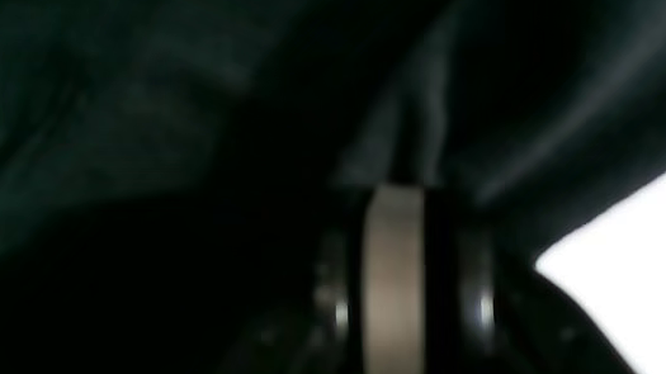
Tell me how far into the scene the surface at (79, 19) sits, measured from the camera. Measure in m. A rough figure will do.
0.20m
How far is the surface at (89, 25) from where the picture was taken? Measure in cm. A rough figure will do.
20cm
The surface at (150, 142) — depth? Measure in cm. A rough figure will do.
19cm
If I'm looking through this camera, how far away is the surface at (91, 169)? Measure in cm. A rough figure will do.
19cm
